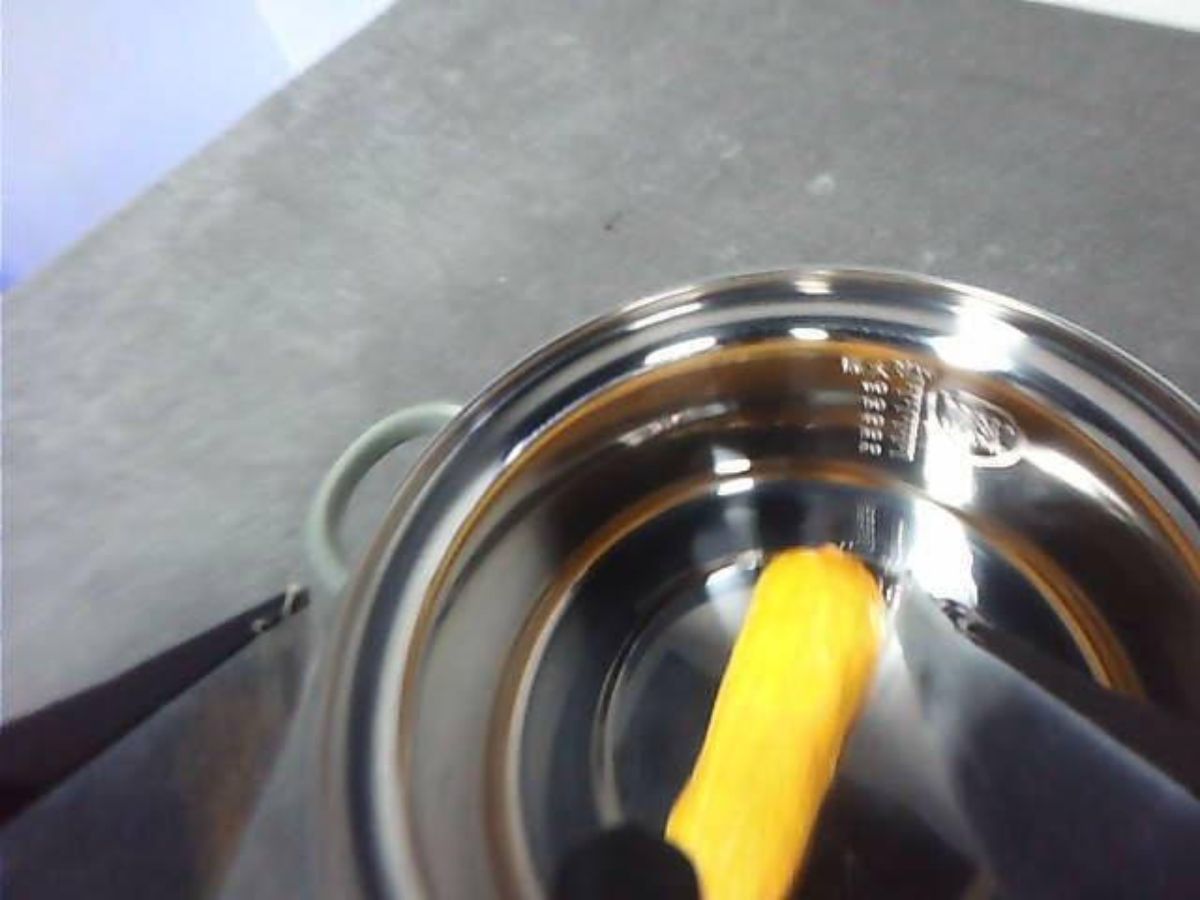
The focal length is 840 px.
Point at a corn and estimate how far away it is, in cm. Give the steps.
Pixel: (784, 722)
Opposite edges: (715, 702), (841, 750)
Size in pixels = √((841 − 715)² + (750 − 702)²) = 135 px
Real size ≈ 3.7 cm
Depth = focal length × real size ÷ size in pixels = 840 × 3.7 ÷ 135 = 23.0 cm
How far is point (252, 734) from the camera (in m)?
0.110
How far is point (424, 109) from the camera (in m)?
0.610
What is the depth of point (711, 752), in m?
0.240
